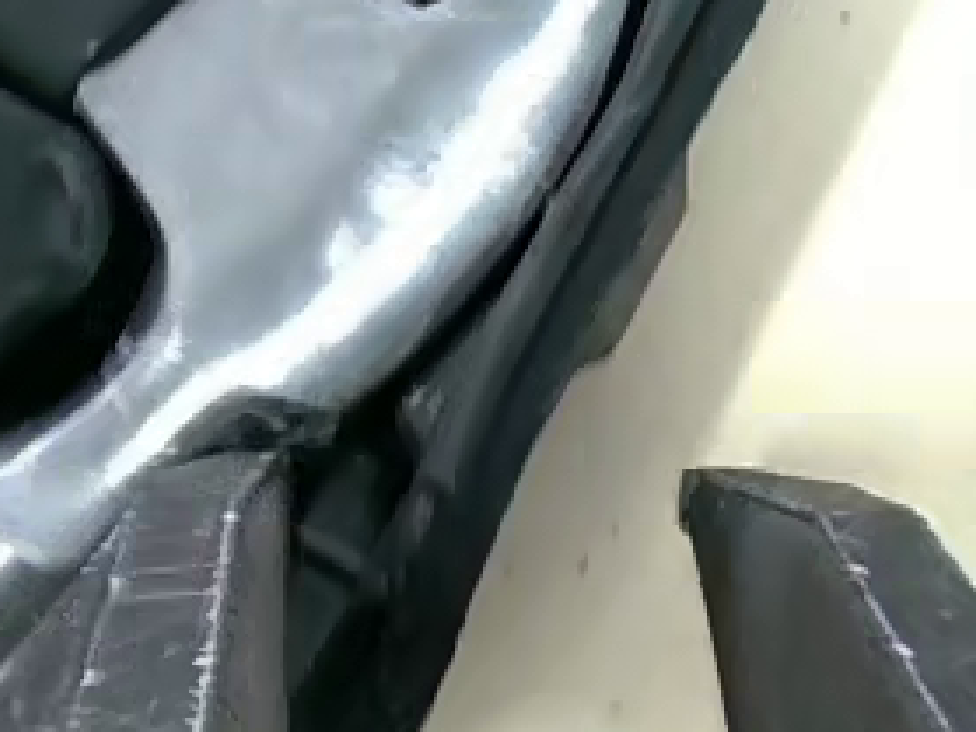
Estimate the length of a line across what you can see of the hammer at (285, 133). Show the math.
Physical size ~ 3.3 cm
Edges: (171, 10), (449, 311)
Apparent size = sqrt((449 - 171)**2 + (311 - 10)**2) = 410 px
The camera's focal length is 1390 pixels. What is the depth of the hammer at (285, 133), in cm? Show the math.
Depth = focal length * physical size / apparent size = 1390 * 3.3 / 410 = 11.2 cm
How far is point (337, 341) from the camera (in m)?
0.11
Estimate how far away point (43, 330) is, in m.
0.11
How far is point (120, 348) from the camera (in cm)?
11.1
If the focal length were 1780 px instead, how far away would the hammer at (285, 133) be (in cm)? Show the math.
Depth = focal length * physical size / apparent size = 1780 * 3.3 / 410 = 14.3 cm
